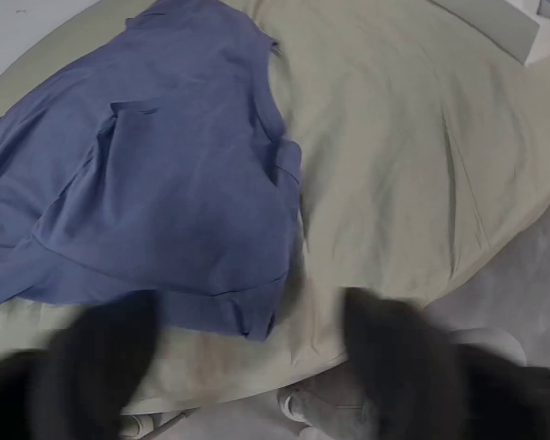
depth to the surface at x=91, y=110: 0.26 m
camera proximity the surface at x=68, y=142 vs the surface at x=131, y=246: the surface at x=131, y=246
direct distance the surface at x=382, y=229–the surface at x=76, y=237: 0.26 m
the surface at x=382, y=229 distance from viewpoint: 0.16 m
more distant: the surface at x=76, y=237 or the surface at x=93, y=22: the surface at x=93, y=22
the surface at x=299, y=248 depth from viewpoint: 0.17 m
